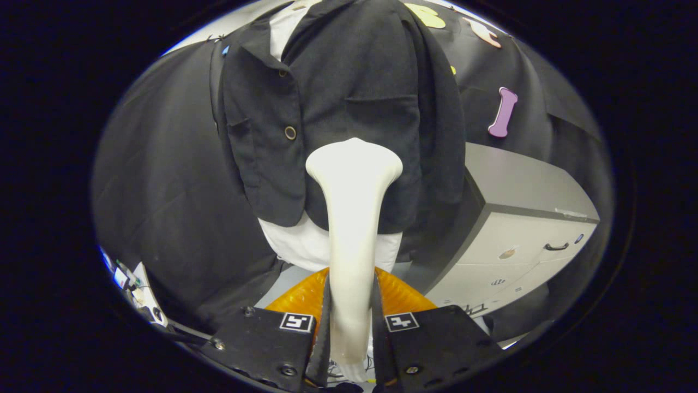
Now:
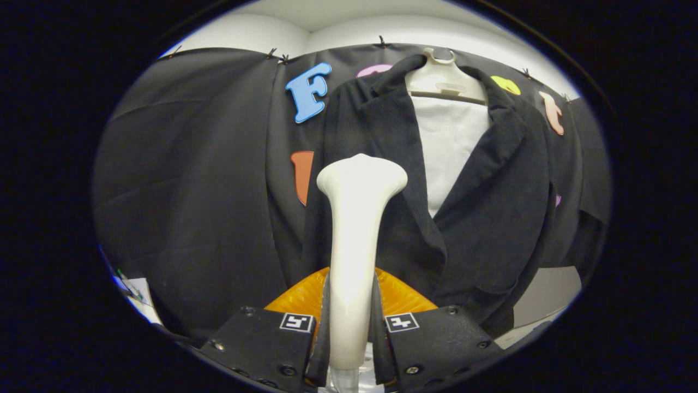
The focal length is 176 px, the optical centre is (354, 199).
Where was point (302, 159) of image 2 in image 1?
hidden
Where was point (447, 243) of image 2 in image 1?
[292, 73]
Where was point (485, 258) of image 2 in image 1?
[336, 73]
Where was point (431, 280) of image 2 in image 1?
[290, 109]
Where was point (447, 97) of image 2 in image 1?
[293, 10]
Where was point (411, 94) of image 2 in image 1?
[272, 19]
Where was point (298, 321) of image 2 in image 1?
on the gripper
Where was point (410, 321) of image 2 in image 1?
on the gripper
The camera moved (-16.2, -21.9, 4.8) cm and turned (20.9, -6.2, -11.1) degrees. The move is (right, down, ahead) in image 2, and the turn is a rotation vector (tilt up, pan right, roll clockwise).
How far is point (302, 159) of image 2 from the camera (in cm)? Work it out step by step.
Same point in image 1: hidden, so can't triangulate
Estimated depth ≈ 70.3 cm
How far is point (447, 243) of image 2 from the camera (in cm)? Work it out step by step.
Same point in image 1: (292, 73)
Lens distortion: too large to triangulate
Estimated depth ≈ 21.1 cm
